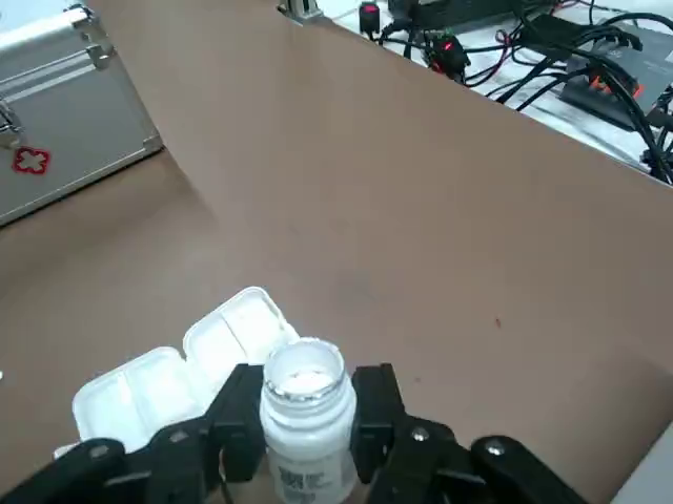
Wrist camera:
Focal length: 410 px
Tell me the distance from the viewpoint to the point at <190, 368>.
0.296 m
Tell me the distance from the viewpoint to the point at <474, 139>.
0.445 m
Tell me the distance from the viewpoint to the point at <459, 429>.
0.267 m
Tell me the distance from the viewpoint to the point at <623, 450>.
0.251 m
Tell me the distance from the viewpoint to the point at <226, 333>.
0.312 m
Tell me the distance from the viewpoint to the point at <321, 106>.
0.510 m
